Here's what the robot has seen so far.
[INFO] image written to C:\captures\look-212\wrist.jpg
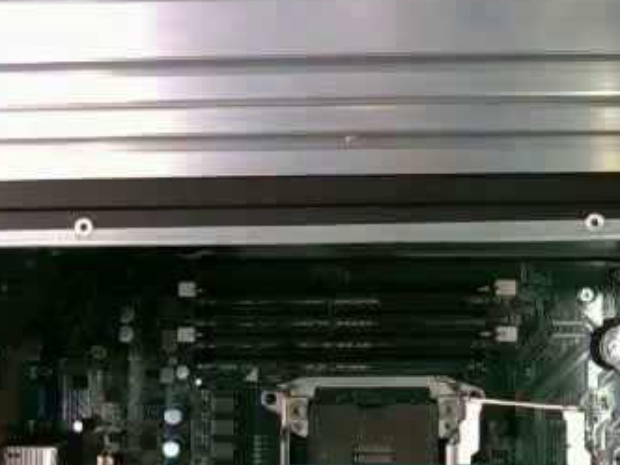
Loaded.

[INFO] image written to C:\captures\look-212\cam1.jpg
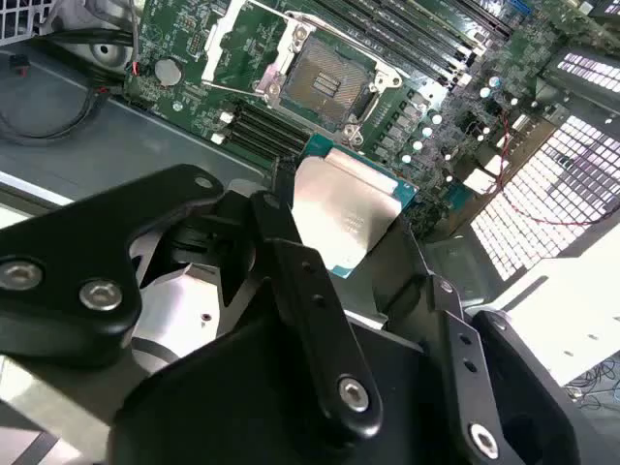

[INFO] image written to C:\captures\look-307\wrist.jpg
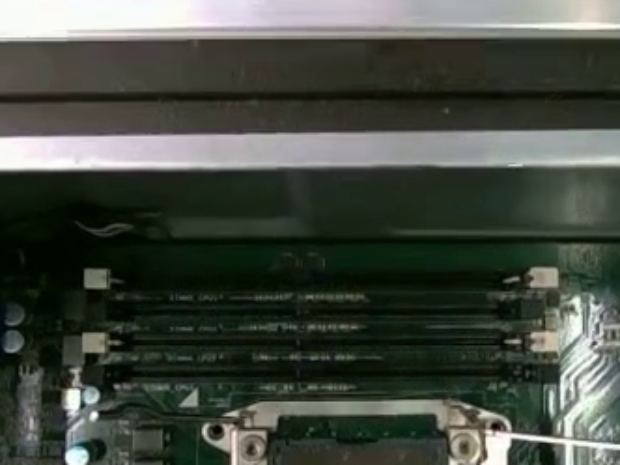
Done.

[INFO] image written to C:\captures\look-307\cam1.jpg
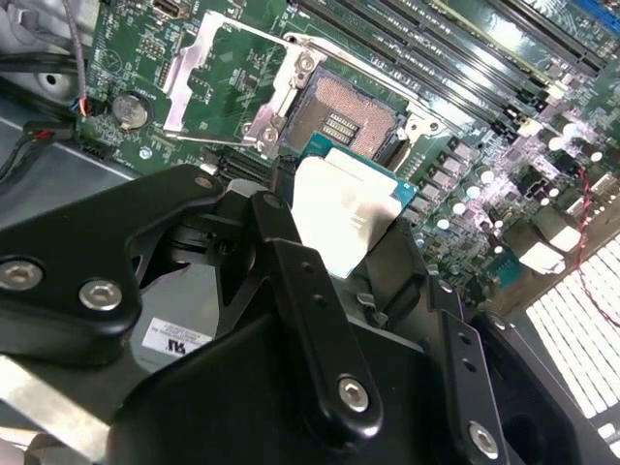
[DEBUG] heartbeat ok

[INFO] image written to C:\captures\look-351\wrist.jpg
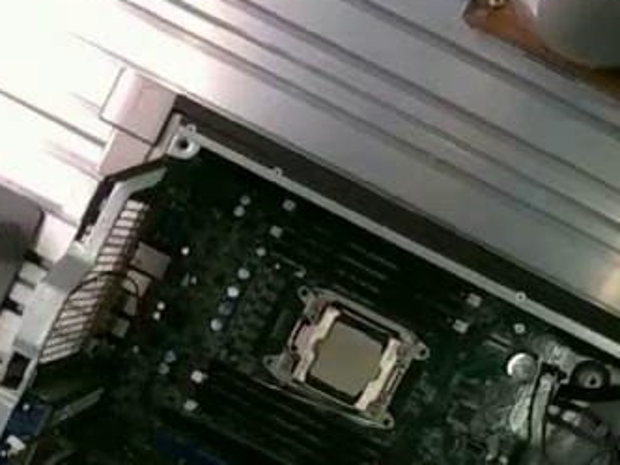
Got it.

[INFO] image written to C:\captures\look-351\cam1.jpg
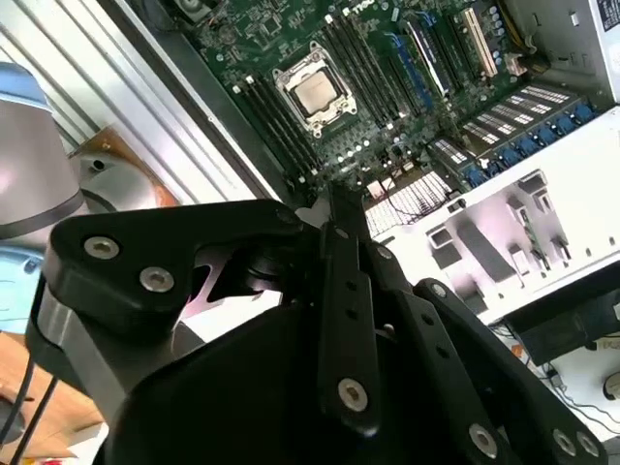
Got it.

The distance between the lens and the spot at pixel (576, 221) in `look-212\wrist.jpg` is 194 mm.
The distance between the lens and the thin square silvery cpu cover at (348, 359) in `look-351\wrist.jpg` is 527 mm.
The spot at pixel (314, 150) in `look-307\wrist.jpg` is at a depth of 104 mm.
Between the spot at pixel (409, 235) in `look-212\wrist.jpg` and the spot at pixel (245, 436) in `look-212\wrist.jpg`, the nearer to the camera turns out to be the spot at pixel (409, 235) in `look-212\wrist.jpg`.
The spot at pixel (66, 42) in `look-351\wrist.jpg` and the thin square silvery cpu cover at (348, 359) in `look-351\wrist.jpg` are 338 mm apart.
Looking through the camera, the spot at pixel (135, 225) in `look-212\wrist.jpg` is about 202 mm away.
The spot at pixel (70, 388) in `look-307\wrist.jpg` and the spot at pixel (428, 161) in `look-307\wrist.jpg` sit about 183 mm from each other.
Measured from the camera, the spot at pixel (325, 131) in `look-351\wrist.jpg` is 578 mm away.
